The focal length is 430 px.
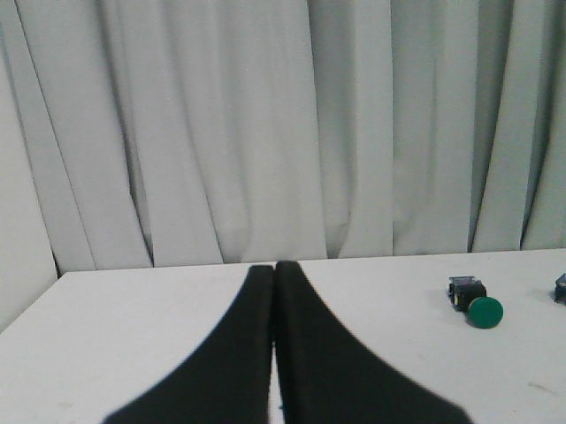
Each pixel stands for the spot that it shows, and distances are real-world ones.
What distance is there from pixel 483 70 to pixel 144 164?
504mm

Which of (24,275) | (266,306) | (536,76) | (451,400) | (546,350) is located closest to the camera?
(266,306)

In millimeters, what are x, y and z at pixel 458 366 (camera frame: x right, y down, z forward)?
(188, 187, 469)

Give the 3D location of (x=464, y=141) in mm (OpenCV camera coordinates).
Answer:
(260, -73, 626)

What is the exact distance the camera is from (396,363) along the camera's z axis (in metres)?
0.479

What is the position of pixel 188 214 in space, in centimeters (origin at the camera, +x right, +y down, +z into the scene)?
(-15.0, 3.4, 68.6)

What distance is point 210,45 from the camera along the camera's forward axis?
59.5cm

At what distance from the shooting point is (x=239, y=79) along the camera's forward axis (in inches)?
24.15

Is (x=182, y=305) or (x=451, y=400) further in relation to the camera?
(x=182, y=305)

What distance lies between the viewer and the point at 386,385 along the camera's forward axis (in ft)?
0.215

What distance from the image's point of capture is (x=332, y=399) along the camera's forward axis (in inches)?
2.45

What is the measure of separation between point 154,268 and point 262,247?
193 millimetres

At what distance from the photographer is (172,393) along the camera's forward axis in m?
0.064

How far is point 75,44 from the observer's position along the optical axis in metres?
0.598

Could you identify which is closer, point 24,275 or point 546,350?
point 546,350

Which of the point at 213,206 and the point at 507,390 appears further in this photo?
the point at 213,206

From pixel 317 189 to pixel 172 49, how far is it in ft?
0.940

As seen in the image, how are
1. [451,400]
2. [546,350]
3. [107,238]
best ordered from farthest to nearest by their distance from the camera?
1. [107,238]
2. [546,350]
3. [451,400]

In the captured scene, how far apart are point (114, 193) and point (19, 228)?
14.0 cm

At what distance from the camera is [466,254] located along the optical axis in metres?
0.705

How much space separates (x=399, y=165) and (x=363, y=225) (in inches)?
4.22

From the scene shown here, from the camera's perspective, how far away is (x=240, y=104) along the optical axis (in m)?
0.627

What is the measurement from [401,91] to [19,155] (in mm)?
570
